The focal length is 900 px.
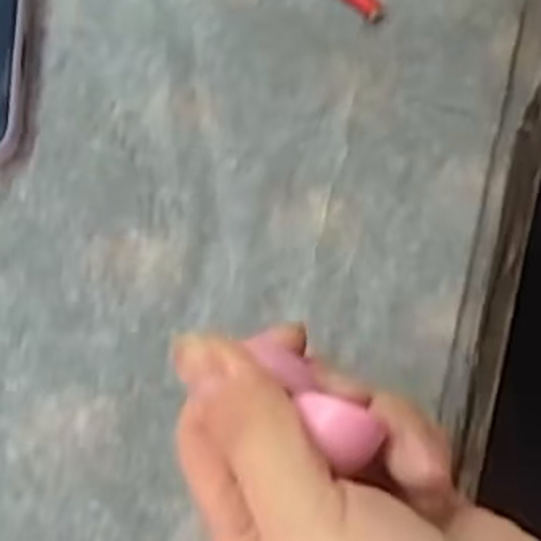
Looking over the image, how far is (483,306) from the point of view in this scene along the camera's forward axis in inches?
11.37

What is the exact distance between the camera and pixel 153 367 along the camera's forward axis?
27.8 centimetres

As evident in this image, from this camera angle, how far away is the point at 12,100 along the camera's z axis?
0.945 ft

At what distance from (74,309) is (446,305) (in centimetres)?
11.5

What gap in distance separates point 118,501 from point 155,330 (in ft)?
0.165

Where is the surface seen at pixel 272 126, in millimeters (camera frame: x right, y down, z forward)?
(1, -47, 292)

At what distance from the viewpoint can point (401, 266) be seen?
0.283 meters

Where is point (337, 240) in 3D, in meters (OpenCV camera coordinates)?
(0.021, -0.010, 0.285)

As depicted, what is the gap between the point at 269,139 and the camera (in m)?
0.291

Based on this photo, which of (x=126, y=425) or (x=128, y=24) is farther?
(x=128, y=24)

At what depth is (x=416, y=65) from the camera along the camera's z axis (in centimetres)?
29.6

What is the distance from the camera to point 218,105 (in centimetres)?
29.4

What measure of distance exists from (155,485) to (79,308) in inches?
2.29

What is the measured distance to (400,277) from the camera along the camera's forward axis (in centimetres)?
28.2

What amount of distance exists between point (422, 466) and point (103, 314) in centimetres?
11.5

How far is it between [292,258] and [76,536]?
103 mm

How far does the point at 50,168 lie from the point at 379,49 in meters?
0.116

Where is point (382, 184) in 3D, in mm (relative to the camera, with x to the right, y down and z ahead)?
(36, -28, 287)

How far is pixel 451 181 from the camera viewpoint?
28.7 cm
